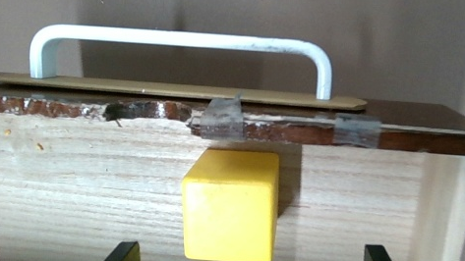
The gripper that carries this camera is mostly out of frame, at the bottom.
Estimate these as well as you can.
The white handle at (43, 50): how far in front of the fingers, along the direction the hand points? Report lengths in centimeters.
5.5 centimeters.
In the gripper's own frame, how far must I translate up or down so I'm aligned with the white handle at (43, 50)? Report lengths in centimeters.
9.0 centimeters up.
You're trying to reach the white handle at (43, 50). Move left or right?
Left.
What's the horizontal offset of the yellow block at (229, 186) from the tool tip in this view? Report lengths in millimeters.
16 millimeters to the left.
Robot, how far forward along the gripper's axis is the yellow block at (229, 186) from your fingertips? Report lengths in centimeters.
3.9 centimeters.
